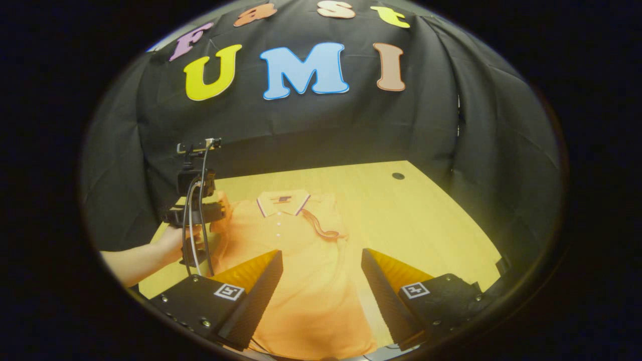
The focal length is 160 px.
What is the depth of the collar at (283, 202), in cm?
51.3
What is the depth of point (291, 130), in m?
0.613
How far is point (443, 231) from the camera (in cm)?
34.5
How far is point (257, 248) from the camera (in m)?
0.341
